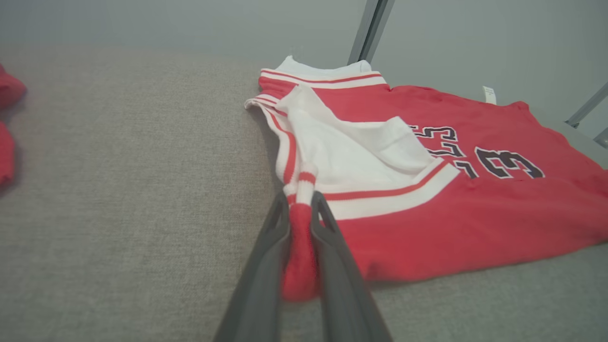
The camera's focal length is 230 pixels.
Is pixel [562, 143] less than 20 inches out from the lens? yes
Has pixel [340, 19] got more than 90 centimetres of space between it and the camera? no
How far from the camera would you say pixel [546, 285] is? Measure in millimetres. around 146 millimetres
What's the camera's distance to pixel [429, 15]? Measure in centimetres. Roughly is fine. around 57 centimetres
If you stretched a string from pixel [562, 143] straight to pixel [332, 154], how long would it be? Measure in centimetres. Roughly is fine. around 35 centimetres
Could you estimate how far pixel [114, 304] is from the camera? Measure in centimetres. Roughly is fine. around 10 centimetres
